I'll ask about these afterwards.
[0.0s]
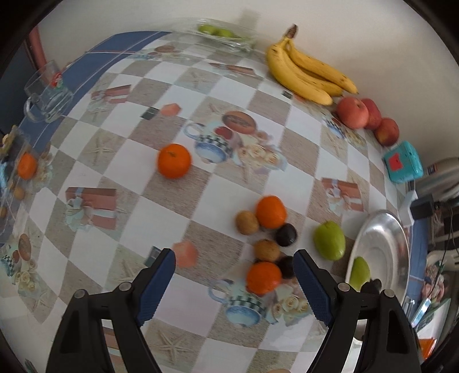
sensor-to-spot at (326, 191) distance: 0.232 meters
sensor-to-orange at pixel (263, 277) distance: 0.158 meters
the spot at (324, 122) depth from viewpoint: 0.272 meters
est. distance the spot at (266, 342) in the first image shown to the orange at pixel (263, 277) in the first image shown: 0.100 meters
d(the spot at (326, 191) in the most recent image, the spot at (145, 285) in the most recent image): 0.247 meters
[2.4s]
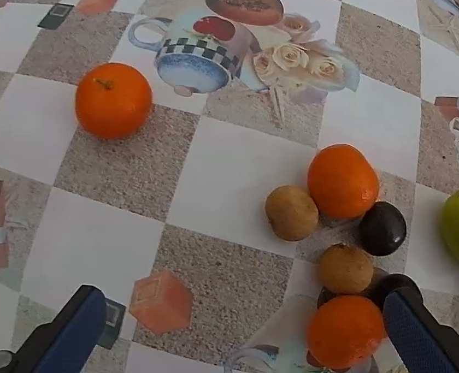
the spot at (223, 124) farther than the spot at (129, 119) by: 0.027 meters
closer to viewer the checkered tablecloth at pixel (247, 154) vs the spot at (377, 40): the checkered tablecloth at pixel (247, 154)
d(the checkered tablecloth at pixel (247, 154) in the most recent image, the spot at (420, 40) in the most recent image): 0.166 meters
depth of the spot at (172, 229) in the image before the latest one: 0.182 meters
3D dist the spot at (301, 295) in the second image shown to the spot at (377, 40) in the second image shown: 0.175 meters
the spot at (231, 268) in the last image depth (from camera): 0.158 meters
